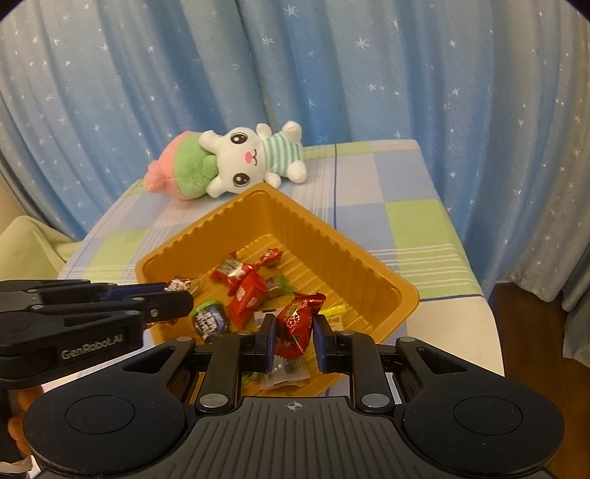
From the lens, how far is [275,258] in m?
0.335

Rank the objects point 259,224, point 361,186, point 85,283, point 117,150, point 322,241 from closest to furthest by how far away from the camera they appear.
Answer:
point 85,283 → point 322,241 → point 259,224 → point 361,186 → point 117,150

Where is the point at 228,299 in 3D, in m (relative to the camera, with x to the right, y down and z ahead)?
(-0.080, 0.053, 0.332)

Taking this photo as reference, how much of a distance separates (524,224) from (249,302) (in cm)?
95.4

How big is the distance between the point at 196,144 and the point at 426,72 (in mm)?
538

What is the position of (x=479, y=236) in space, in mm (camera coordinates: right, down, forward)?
(605, -63, 752)

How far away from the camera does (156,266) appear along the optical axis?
0.332m

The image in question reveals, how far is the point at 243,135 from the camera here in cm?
44.4

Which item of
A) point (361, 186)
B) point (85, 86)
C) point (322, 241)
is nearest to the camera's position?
point (322, 241)

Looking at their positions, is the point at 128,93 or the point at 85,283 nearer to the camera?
the point at 85,283

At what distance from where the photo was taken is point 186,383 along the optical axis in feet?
0.247

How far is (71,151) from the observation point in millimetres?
713

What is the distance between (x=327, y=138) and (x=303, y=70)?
0.190m

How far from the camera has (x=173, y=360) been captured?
0.244ft

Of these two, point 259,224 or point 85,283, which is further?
point 259,224

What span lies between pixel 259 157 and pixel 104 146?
2.197 feet

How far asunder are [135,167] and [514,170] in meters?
1.116

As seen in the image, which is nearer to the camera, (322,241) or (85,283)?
(85,283)

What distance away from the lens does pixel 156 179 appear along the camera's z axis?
43.9 centimetres

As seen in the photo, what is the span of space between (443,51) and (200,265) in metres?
0.676

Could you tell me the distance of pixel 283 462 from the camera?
0.130 ft

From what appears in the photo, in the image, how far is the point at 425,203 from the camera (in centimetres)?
37.0

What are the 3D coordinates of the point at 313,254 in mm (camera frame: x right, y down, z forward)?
(22, -1, 312)
